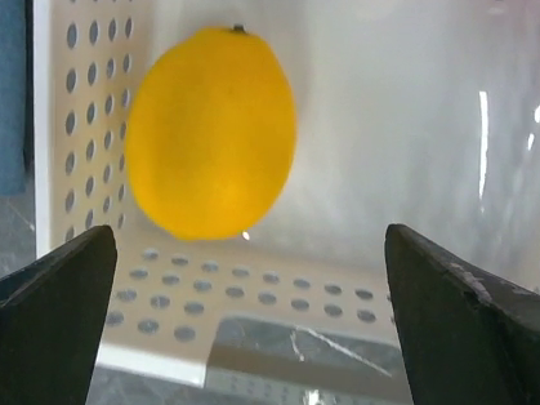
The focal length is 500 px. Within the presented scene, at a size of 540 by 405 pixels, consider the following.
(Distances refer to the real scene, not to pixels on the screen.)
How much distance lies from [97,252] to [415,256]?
0.079 meters

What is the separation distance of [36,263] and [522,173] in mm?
206

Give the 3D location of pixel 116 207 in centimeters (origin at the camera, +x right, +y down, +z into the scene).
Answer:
(-7.0, 0.2, 22.7)

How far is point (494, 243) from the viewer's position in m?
0.245

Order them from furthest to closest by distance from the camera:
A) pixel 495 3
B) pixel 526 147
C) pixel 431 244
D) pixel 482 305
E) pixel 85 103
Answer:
pixel 526 147 → pixel 495 3 → pixel 85 103 → pixel 431 244 → pixel 482 305

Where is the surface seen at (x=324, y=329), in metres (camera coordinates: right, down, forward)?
(0.023, 0.053, 0.217)

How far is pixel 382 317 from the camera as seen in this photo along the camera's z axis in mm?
228

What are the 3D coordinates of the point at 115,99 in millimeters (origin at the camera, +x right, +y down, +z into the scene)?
(-64, -42, 203)

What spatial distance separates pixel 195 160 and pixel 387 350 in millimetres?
163

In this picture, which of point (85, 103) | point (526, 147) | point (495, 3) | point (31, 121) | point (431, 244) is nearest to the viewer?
point (431, 244)

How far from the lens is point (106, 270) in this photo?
0.455 feet

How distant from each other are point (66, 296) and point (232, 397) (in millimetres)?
216

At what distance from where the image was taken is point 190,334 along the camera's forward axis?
201 millimetres

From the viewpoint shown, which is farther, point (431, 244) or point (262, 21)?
point (262, 21)

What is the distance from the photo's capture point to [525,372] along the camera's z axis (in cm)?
7.4

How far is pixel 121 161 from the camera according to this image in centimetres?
22.2

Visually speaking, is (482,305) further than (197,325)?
No

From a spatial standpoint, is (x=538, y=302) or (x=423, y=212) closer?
(x=538, y=302)

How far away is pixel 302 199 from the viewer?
24.7cm

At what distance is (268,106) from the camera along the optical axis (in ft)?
0.586

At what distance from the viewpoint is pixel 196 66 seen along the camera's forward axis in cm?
17.3

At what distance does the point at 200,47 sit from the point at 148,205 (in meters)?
0.063

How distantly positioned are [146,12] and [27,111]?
0.274 feet
